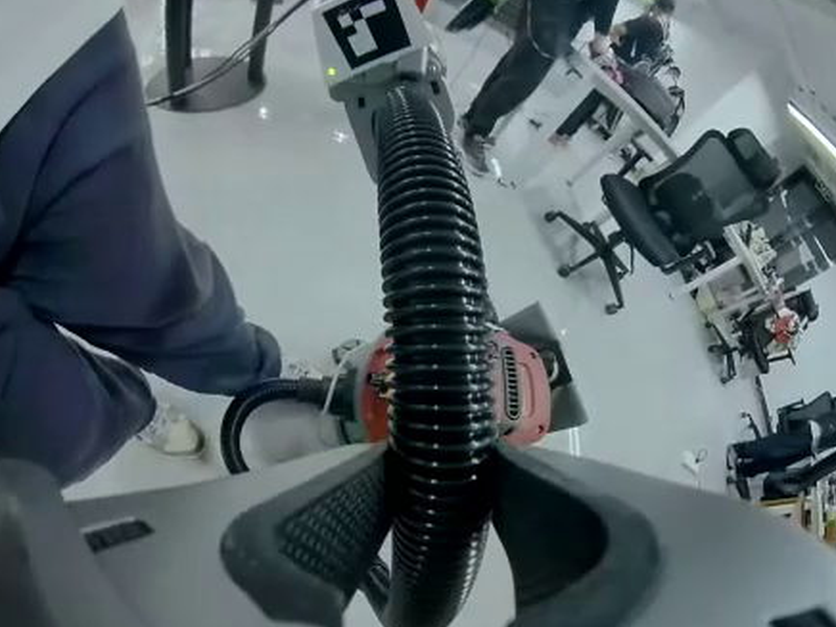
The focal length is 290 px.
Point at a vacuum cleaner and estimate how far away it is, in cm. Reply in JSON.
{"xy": [514, 384], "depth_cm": 38.6}
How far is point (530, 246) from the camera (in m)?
1.387
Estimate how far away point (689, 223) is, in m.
1.229
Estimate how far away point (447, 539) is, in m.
0.091
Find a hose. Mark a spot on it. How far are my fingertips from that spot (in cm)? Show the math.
Where the fingertips would meet: at (426, 441), depth ≈ 10.7 cm
Hose: at (432, 365), depth ≈ 9.6 cm
Forward = object depth − fingertip depth = 9.6 − 10.7 = -1.1 cm
Right of the fingertips ≈ 0.3 cm
Down from the fingertips ≈ -3.3 cm
Straight-line distance = √(forward² + right² + down²) = √((-1.1)² + 0.3² + (-3.3)²) = 3.5 cm
